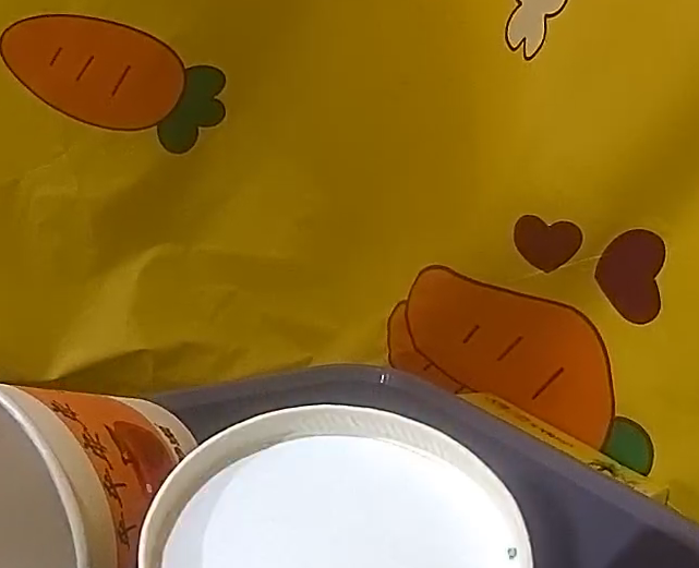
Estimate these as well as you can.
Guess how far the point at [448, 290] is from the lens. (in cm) Somewhere near 39.2 cm.
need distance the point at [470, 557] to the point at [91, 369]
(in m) About 0.449 m.
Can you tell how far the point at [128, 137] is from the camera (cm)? It's roughly 46.0 cm from the lens.
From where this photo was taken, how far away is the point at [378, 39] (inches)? The point at [378, 39] sits about 17.2 in away.
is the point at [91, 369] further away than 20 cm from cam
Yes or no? yes
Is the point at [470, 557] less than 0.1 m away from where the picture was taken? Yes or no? yes
